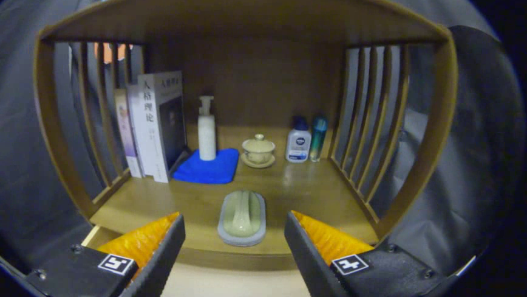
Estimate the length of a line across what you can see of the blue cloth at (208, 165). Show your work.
True span ≈ 13.5 cm
Edge pixels: (180, 165), (236, 165)
Span in the image = 236 − 180 = 56 px
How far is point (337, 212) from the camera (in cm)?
31.4
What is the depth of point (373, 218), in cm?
26.0
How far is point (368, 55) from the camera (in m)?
0.31
